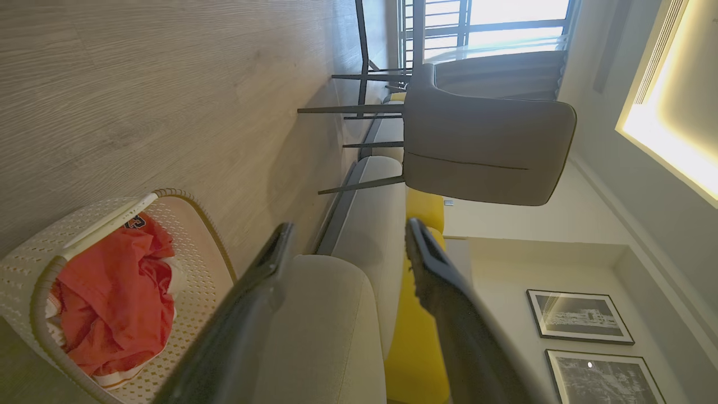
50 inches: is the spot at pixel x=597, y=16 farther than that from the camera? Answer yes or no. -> yes
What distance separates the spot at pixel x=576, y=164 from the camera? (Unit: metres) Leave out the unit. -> 3.283
